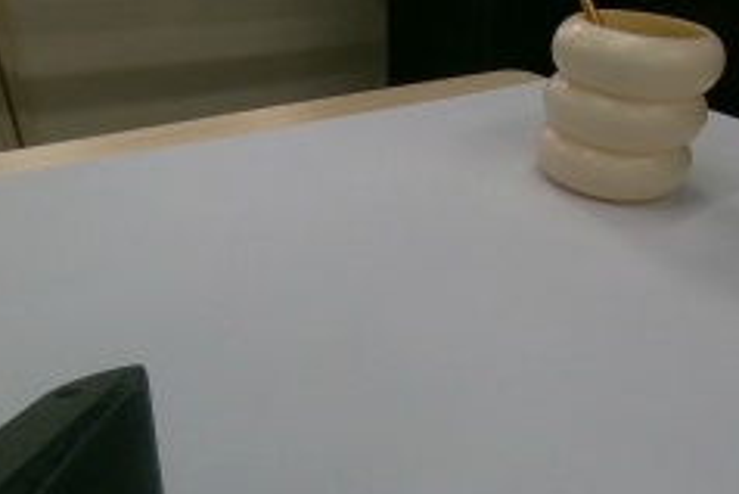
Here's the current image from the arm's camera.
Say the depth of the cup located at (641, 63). Seen from the camera, the cup located at (641, 63) lies at a depth of 37.8cm.
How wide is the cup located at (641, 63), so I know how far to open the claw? To fit around the cup located at (641, 63), the fingers should spread 9.6cm.
